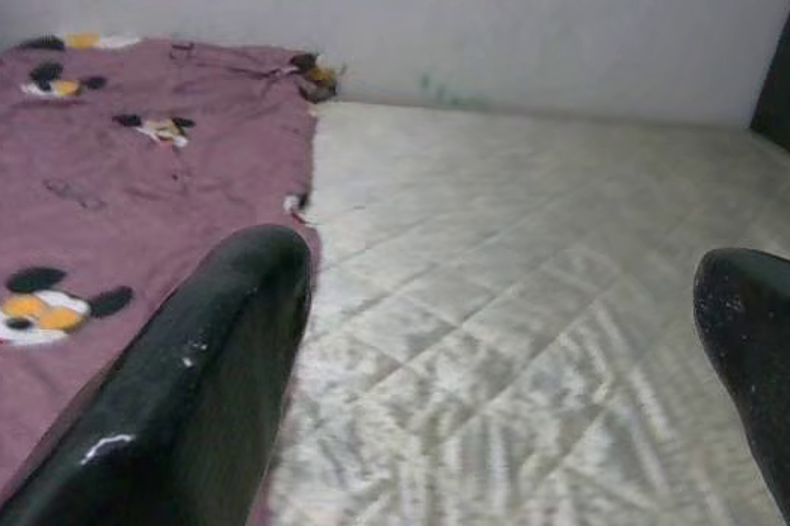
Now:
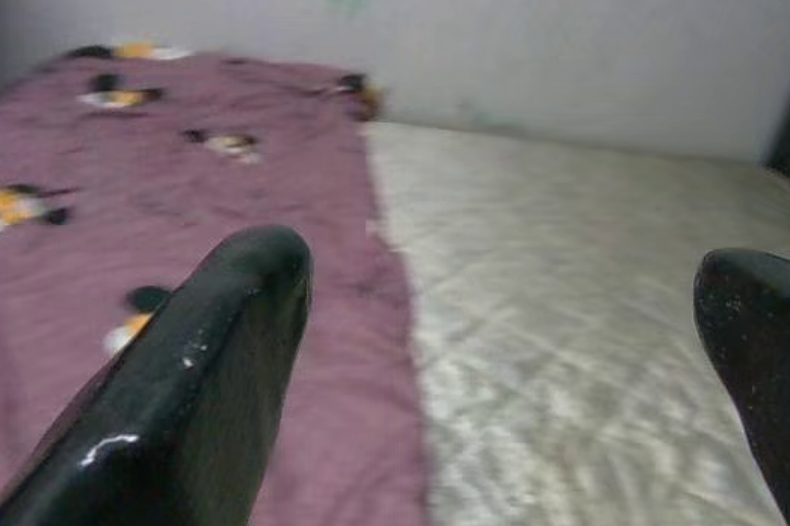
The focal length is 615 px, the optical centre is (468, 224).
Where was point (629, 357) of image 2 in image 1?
[539, 328]
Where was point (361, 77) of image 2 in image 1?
[314, 57]
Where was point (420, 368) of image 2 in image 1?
[307, 342]
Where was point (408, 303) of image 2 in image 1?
[315, 277]
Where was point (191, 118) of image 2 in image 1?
[129, 104]
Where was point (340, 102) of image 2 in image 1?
[291, 82]
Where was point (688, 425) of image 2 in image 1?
[585, 397]
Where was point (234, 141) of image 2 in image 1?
[169, 124]
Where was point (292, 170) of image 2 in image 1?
[222, 150]
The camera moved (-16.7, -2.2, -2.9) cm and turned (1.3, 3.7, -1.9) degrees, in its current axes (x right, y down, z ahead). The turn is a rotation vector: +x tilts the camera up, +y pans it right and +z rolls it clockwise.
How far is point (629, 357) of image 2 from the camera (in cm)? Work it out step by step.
Same point in image 1: (539, 328)
Lens distortion: small
Without the rotation = (539, 328) rotated by (-1.3, -3.7, 1.9) degrees = (496, 343)
Disparity in x = 496 - 629 = -133 px
Pixels from centre = 496 - 468 = 28 px
Depth = (focal length * move right - pixels from centre * move ahead) / disparity = (615 * (-16.7) - 28 * (-2.9)) / (-133) = (-10270.5 - (-81.2)) / (-133) = -10189.3 / (-133) = 76.6 cm
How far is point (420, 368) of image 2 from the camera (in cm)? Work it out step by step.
Same point in image 1: (307, 342)
Lens distortion: small
Without the rotation = (307, 342) rotated by (-1.3, -3.7, 1.9) degrees = (259, 353)
Disparity in x = 259 - 420 = -161 px
Pixels from centre = 259 - 468 = -209 px
Depth = (focal length * move right - pixels from centre * move ahead) / disparity = (615 * (-16.7) - (-209) * (-2.9)) / (-161) = (-10270.5 - 606.1) / (-161) = -10876.6 / (-161) = 67.6 cm
